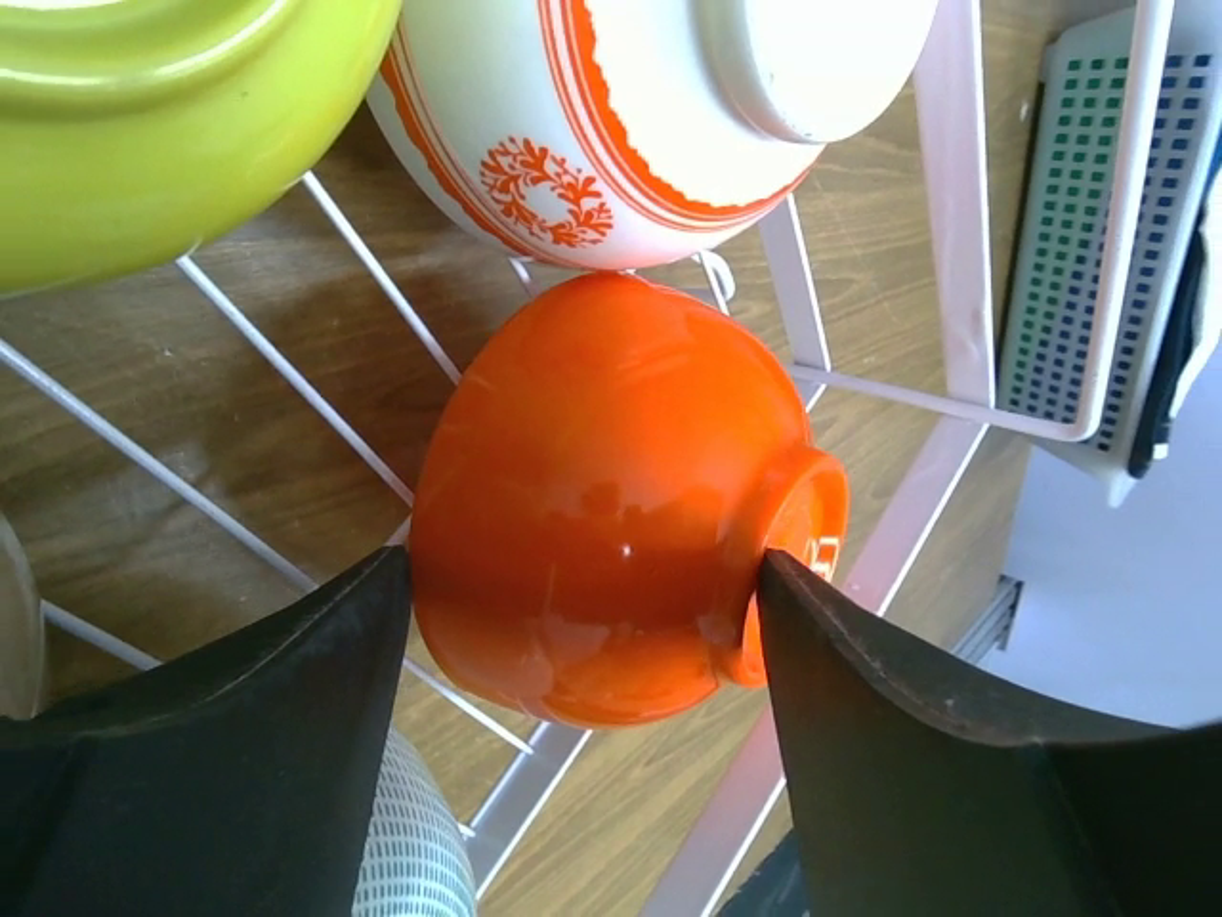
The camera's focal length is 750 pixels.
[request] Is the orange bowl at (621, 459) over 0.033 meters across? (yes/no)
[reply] Yes.
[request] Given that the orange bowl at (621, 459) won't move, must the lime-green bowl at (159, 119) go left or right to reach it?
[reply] right
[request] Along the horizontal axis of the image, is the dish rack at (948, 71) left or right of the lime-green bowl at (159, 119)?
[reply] right
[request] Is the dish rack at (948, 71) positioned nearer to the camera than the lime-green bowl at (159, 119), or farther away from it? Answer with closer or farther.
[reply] farther
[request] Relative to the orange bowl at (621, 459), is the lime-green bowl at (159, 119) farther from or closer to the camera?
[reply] closer
